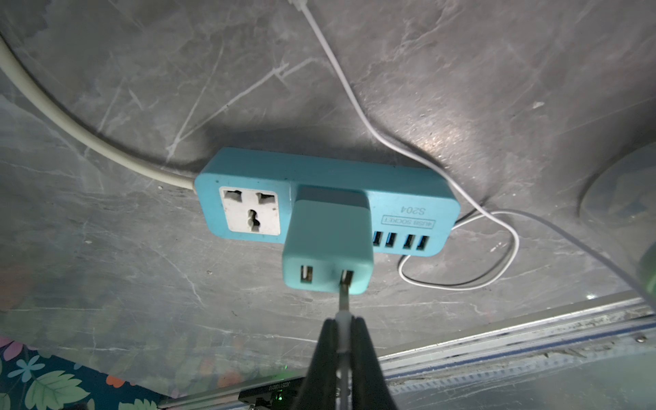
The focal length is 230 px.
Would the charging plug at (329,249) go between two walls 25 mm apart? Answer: no
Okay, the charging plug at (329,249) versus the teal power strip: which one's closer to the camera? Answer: the charging plug
